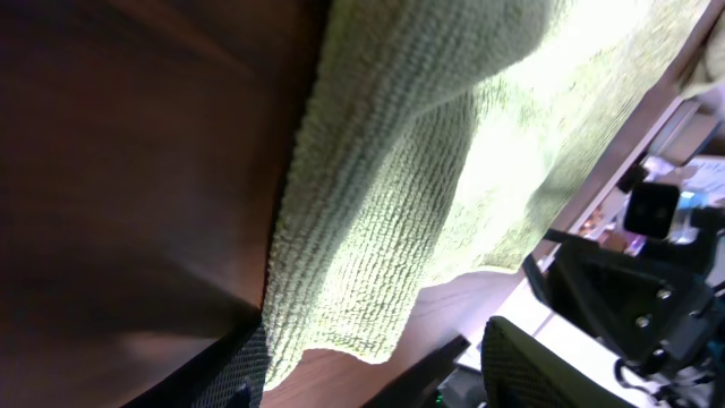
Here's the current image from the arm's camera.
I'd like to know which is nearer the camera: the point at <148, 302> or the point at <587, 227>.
The point at <148, 302>

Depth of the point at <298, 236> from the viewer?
7.9cm

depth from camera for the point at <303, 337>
9.9cm

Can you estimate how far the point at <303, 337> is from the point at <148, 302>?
4.4cm

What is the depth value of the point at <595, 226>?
118.3cm

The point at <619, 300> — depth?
23.2cm

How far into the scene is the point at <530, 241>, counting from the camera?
27.4cm

